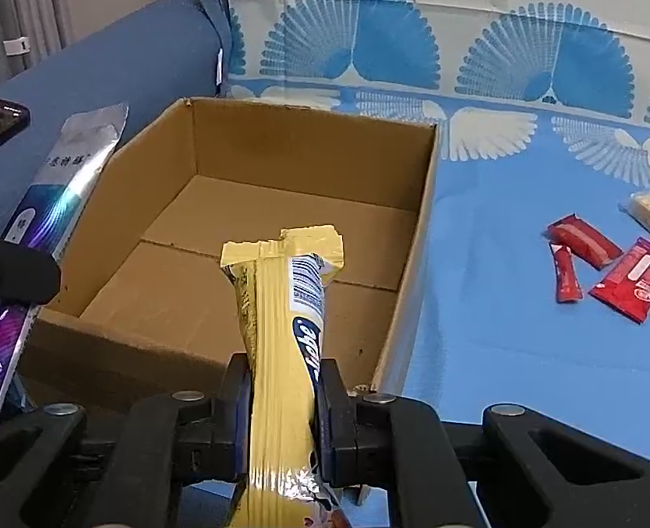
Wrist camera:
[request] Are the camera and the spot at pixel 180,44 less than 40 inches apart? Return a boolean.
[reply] True
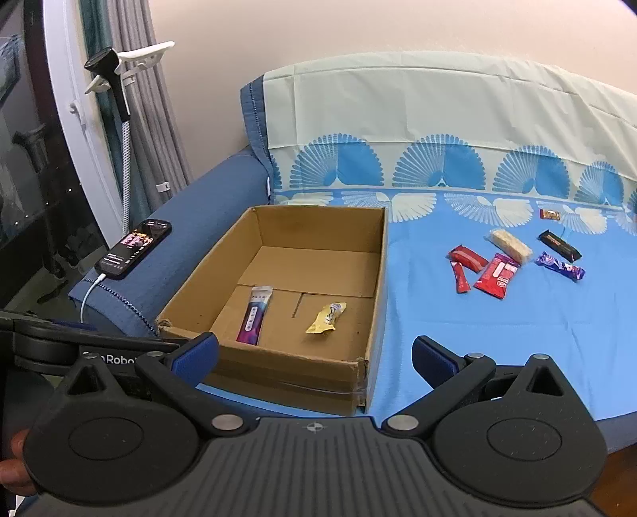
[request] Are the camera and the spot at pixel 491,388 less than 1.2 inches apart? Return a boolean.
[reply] False
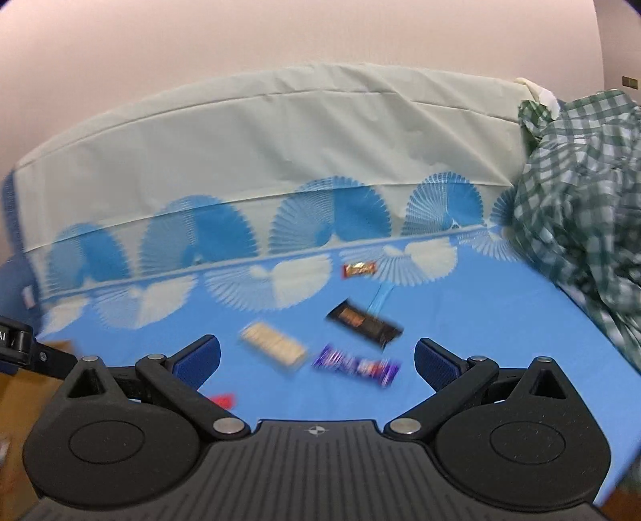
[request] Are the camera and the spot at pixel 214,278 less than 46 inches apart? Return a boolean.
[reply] True
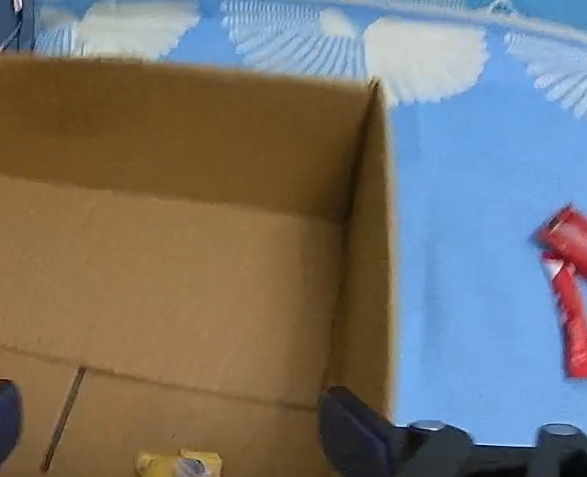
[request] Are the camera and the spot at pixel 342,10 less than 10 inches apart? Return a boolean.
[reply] False
